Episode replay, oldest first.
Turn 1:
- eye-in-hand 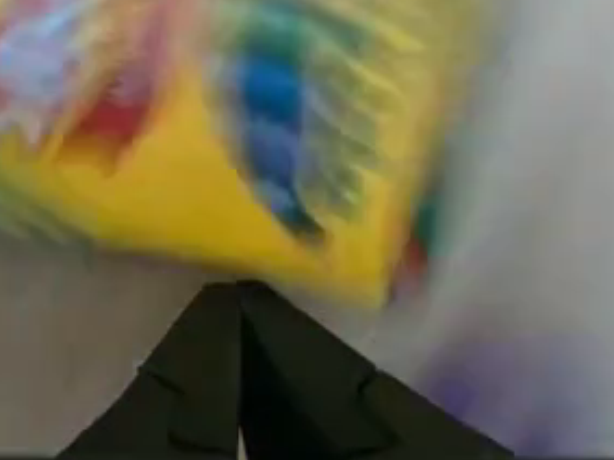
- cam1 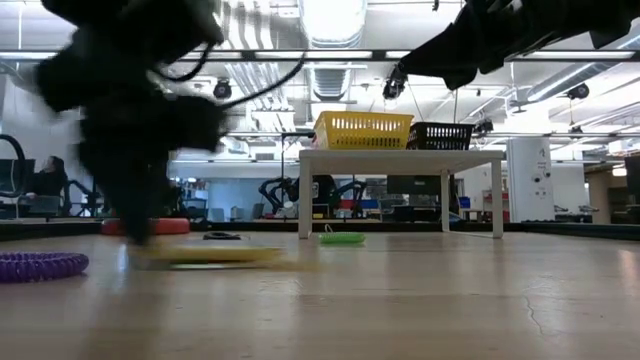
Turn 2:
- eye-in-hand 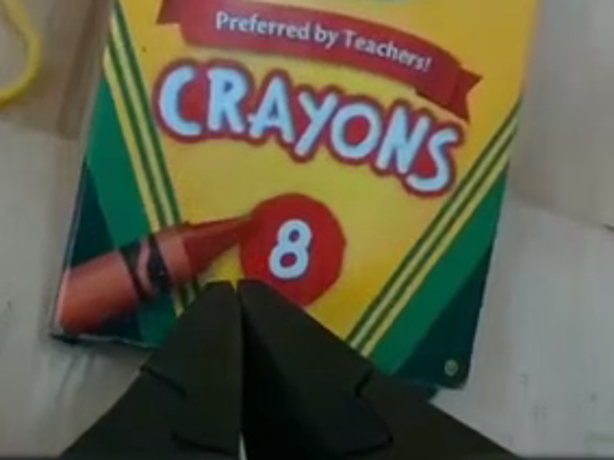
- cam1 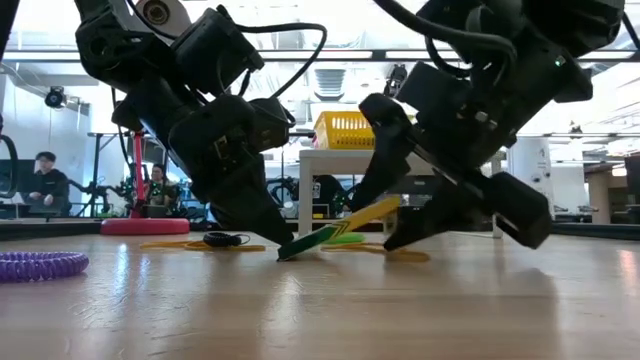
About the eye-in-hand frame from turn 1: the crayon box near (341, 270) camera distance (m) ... 0.117
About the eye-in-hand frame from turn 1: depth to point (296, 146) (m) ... 0.109
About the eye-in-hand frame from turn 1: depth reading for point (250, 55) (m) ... 0.103
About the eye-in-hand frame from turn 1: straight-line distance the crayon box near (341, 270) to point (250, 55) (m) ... 0.038
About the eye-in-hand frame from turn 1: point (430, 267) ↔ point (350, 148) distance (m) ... 0.030
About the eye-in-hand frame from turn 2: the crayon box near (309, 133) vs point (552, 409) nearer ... crayon box near (309, 133)
